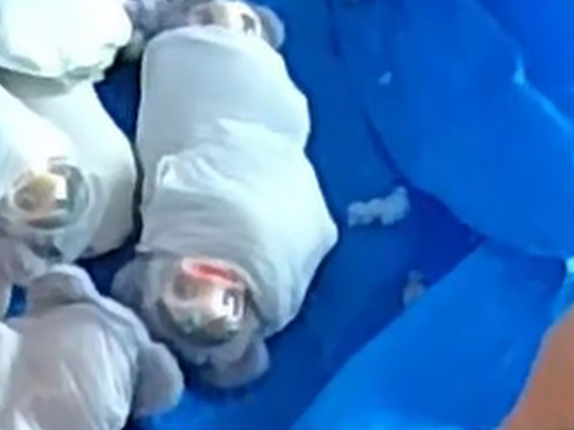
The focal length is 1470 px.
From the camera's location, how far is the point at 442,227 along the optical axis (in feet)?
3.490

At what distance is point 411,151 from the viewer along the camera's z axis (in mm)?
1103

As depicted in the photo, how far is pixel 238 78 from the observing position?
106.6 cm

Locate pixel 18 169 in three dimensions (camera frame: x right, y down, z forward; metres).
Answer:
(-0.168, -0.028, 0.913)

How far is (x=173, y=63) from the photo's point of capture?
106.5cm

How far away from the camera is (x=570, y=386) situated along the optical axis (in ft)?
3.403

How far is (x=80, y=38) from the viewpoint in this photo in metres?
1.024

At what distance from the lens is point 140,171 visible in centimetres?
103.5

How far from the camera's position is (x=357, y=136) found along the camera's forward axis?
1127 millimetres

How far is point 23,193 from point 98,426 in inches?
5.97

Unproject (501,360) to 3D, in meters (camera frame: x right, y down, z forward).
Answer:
(0.125, 0.085, 0.904)

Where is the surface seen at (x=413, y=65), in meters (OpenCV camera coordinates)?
(0.096, -0.116, 1.158)

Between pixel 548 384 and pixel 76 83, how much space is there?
381mm

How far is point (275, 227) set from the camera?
99.0 cm

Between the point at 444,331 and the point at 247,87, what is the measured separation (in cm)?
24.4

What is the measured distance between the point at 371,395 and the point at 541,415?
0.557ft
